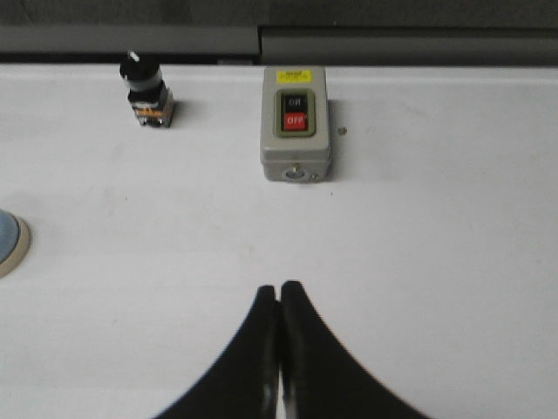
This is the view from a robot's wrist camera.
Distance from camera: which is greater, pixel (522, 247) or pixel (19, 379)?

pixel (522, 247)

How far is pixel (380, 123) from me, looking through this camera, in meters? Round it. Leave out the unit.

0.42

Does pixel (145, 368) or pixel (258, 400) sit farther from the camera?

pixel (145, 368)

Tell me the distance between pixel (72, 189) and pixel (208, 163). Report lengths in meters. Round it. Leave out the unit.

0.12

